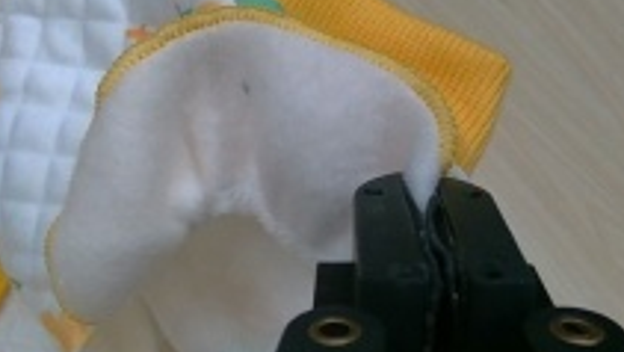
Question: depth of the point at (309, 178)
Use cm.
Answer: about 10.0 centimetres

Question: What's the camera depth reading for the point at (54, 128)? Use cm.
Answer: about 13.9 centimetres

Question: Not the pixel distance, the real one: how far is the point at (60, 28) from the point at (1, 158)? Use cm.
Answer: about 3.1 centimetres

